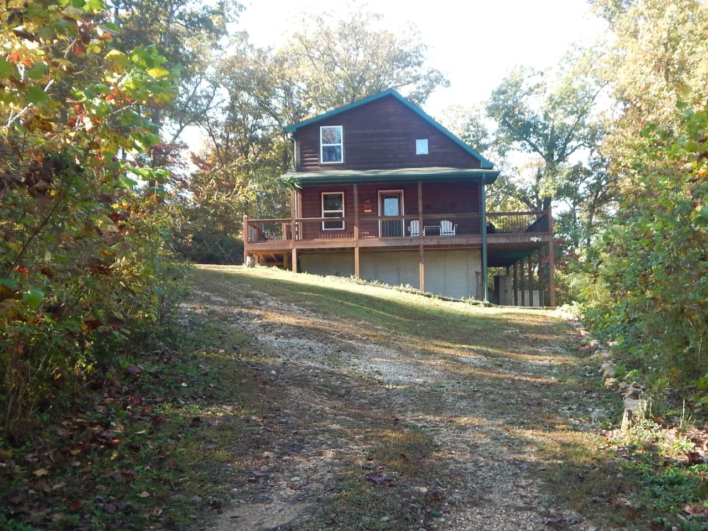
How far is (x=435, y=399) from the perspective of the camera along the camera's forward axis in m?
8.42

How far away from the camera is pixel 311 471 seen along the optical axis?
572cm

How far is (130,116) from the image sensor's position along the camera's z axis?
4949mm

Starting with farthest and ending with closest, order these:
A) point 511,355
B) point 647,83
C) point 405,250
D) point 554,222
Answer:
point 554,222
point 405,250
point 647,83
point 511,355

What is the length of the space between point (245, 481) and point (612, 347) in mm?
6989

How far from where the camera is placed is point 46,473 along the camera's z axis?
4896 millimetres

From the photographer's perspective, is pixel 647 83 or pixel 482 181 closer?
pixel 647 83

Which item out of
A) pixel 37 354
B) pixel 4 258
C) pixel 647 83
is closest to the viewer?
pixel 4 258

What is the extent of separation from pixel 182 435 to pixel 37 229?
247cm

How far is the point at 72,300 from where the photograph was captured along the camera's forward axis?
530 centimetres

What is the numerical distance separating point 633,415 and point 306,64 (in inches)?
1405

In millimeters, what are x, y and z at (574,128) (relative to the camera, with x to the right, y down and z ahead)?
(12427, -7712, 39073)

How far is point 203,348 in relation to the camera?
359 inches

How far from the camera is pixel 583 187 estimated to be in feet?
129

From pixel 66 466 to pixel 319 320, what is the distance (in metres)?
8.15

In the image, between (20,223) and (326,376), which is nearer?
(20,223)

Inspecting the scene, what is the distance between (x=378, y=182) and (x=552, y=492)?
21512mm

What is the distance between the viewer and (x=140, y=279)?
6.77 metres

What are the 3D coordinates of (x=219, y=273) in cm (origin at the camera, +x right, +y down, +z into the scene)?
(-338, 21, 1799)

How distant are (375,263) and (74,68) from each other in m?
20.4

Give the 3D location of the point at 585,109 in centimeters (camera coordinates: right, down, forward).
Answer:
(1260, -846, 3783)

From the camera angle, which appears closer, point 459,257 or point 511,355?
point 511,355

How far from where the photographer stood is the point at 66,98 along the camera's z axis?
540cm
